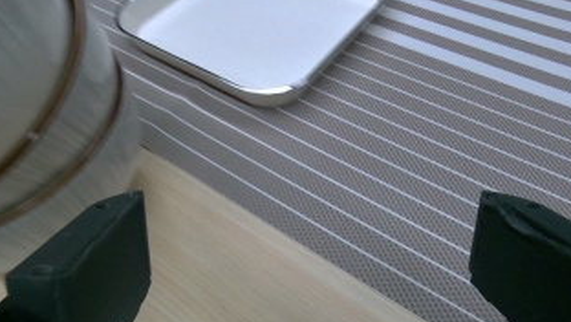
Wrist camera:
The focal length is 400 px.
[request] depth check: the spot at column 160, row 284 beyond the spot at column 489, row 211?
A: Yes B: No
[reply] A
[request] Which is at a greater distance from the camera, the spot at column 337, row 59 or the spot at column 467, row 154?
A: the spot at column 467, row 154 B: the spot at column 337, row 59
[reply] B
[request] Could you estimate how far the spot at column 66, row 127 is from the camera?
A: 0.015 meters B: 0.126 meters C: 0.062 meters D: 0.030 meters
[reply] B
